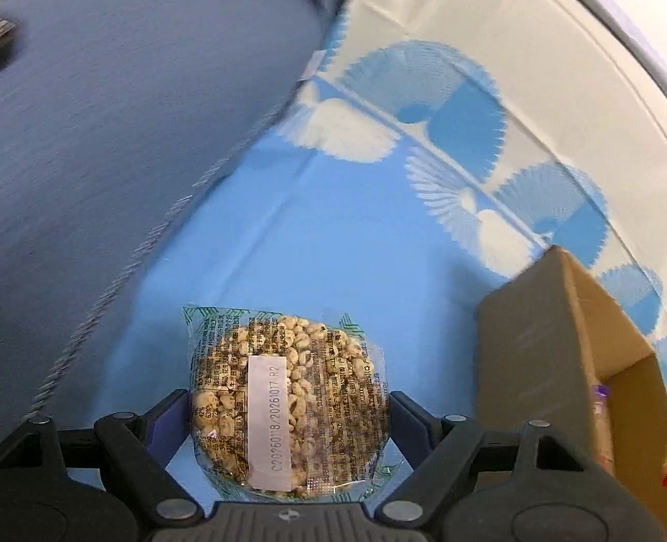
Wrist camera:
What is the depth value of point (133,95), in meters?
0.153 meters
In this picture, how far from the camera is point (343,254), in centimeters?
37.2 centimeters
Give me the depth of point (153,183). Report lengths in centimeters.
20.0 centimeters
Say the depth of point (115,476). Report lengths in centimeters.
6.5 centimeters
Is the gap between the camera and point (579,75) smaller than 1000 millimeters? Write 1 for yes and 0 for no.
1
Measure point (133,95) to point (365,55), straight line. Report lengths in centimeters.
44.6 centimeters
